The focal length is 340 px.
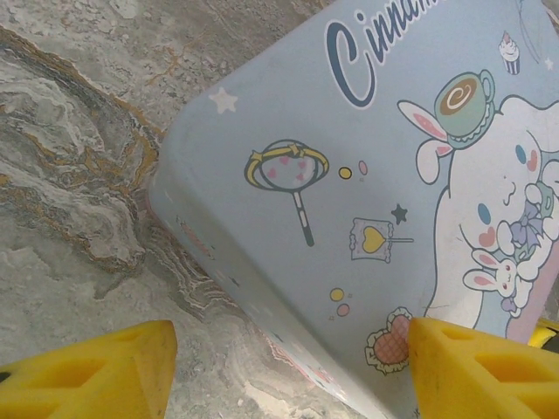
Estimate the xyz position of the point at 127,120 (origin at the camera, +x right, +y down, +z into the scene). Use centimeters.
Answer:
(-6.2, -3.6, 13.6)

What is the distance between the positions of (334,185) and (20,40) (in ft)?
0.41

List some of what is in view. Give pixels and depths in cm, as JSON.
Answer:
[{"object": "tin", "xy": [349, 174], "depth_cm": 9.1}]

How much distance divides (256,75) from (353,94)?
2.8 cm

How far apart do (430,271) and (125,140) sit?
0.393ft

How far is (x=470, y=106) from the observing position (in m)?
0.12

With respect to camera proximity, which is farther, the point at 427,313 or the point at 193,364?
the point at 193,364

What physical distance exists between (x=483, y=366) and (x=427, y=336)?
0.01 m

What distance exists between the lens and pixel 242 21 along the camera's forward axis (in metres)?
0.16

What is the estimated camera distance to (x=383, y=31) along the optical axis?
10.2 centimetres

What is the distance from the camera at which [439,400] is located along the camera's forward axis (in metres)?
0.07

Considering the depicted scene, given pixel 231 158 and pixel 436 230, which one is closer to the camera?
pixel 231 158

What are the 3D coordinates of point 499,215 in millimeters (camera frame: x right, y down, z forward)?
(77, 2, 121)

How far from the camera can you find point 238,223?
77 mm

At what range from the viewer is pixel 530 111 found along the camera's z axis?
13.8cm

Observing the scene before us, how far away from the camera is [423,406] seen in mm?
83

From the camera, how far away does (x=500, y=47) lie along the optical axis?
132 millimetres

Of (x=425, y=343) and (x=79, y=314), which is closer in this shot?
(x=425, y=343)
